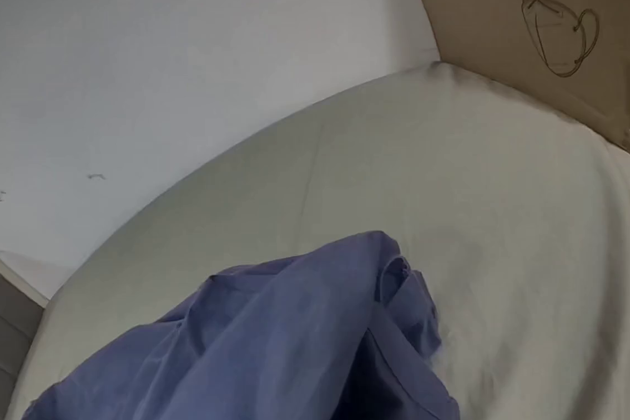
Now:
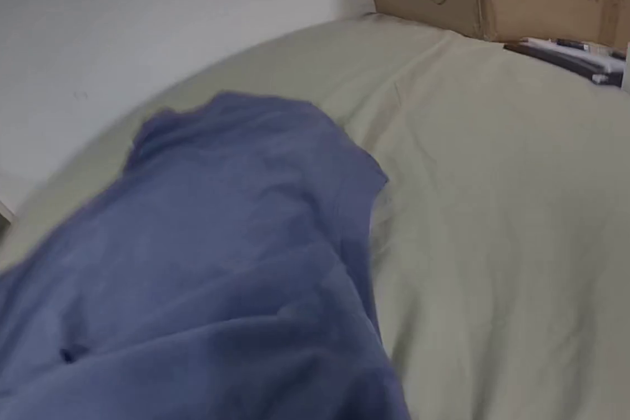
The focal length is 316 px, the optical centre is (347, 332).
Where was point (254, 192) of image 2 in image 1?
out of view
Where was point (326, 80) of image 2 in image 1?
[467, 314]
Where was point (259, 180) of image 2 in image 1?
out of view
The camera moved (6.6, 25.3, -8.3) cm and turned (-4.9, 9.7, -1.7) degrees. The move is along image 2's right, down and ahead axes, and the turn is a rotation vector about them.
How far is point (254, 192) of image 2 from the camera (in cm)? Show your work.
In image 1: out of view, so can't triangulate
Estimated depth: about 25.0 cm
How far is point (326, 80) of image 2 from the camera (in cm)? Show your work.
In image 1: (467, 314)
Lens distortion: too large to triangulate
Estimated depth: about 27.8 cm
